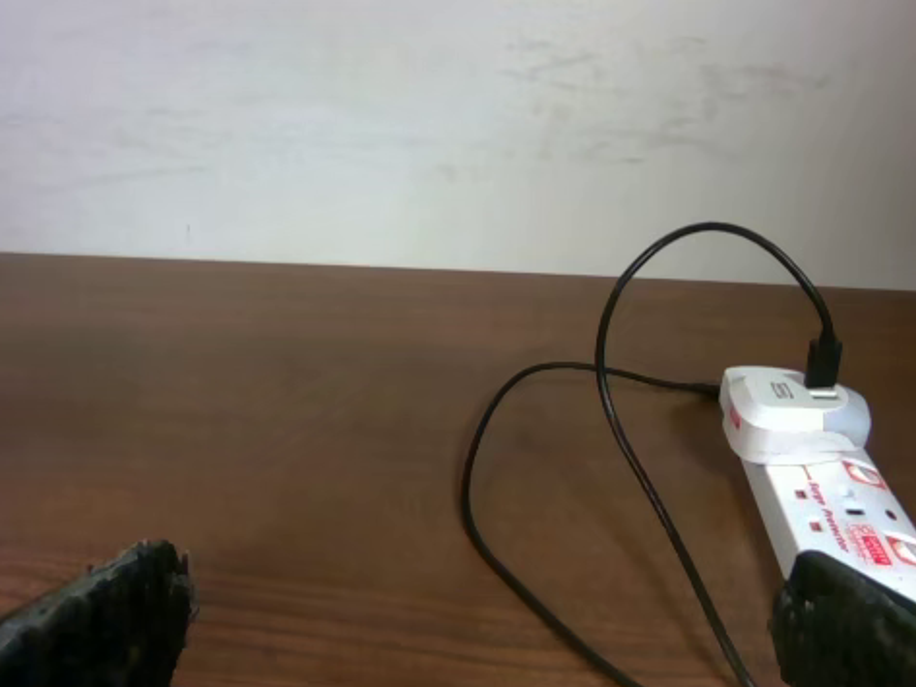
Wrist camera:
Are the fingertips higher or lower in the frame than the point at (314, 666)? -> The fingertips are higher in the frame.
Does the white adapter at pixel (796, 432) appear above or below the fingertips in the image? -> In the image, the white adapter at pixel (796, 432) is above the fingertips.
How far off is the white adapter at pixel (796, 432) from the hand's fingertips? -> 28.5 cm in a straight line.
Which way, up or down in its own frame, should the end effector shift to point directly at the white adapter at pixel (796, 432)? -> It's down in the gripper's frame.
